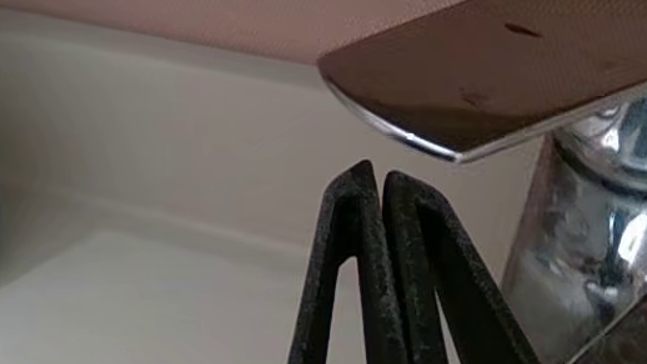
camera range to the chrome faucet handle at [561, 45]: 0.140 m
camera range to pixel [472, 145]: 0.114 m
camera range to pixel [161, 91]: 0.291 m
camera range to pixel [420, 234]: 0.111 m
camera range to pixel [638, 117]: 0.151 m
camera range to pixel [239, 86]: 0.277 m
